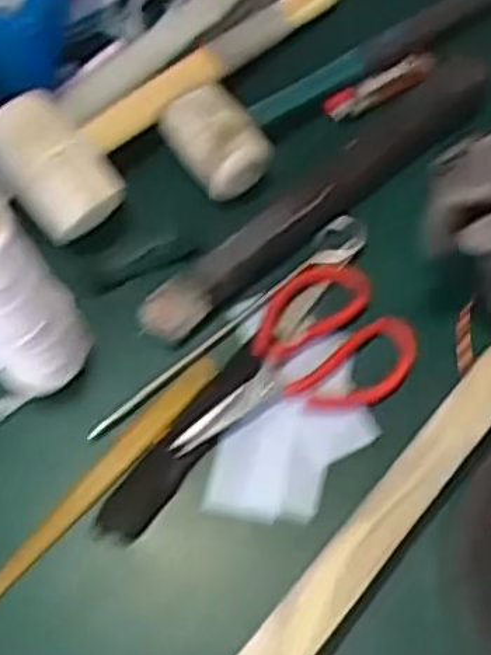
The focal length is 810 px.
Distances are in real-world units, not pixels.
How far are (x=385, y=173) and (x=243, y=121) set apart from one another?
103 millimetres

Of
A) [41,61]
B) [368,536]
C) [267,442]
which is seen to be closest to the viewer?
[368,536]

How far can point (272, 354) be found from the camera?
50.7cm

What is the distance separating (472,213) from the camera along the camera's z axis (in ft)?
1.440

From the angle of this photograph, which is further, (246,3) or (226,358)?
(246,3)

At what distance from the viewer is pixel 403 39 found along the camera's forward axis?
597mm

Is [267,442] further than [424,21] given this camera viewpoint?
No

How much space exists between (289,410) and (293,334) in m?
0.055

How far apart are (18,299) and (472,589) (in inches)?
11.51

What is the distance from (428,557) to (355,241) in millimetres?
210

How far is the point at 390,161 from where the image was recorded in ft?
1.809

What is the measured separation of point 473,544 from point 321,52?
1.233ft

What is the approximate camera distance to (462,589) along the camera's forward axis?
0.449 metres

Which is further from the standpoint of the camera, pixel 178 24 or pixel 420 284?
pixel 178 24

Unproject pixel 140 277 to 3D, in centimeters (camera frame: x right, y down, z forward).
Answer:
(-7.0, -3.4, 55.2)

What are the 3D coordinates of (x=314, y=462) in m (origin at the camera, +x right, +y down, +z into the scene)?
(0.043, 0.082, 0.496)

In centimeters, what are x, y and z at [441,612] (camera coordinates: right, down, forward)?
(10.7, 15.6, 44.4)

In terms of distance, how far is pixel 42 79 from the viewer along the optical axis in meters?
0.571

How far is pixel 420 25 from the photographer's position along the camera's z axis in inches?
23.96

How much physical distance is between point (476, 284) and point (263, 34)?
24.9cm

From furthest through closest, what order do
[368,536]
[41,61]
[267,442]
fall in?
[41,61]
[267,442]
[368,536]

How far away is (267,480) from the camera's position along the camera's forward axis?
490mm

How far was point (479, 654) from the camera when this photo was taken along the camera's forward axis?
0.439 metres
